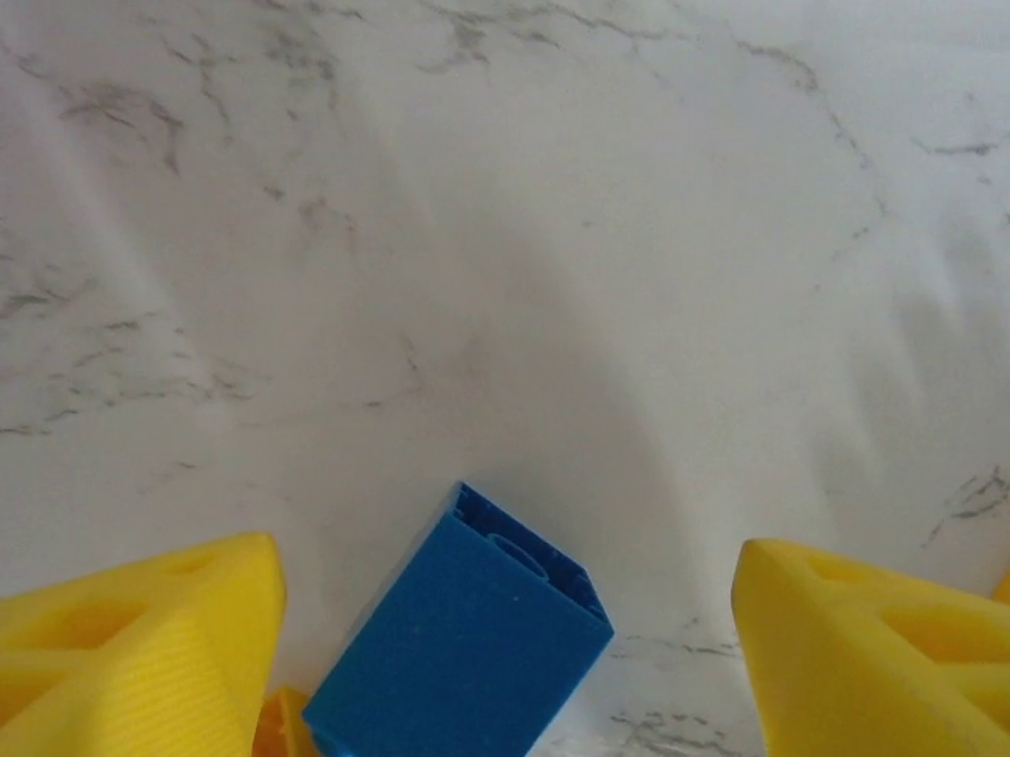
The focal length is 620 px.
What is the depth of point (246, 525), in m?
0.123
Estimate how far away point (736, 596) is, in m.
0.095
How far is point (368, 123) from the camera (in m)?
0.124
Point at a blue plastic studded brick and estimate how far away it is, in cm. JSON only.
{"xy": [490, 630], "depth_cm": 9.1}
